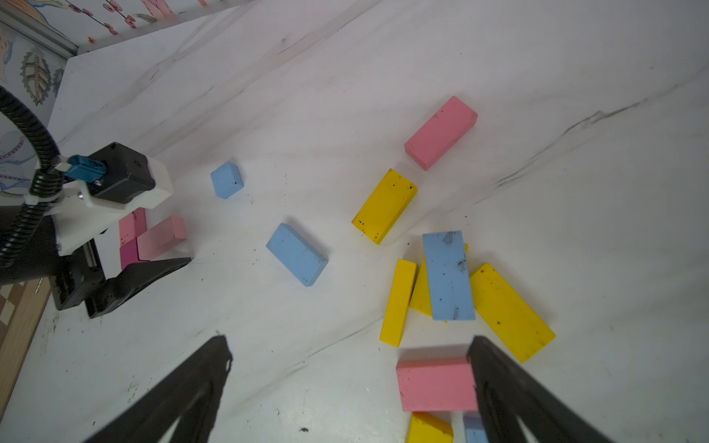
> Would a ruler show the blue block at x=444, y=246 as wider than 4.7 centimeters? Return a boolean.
False
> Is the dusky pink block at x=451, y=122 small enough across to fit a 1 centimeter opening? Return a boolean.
False
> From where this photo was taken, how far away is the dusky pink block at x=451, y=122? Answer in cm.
22.2 centimeters.
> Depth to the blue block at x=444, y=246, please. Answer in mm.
190 millimeters.
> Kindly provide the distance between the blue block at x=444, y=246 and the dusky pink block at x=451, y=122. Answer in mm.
107 millimeters.
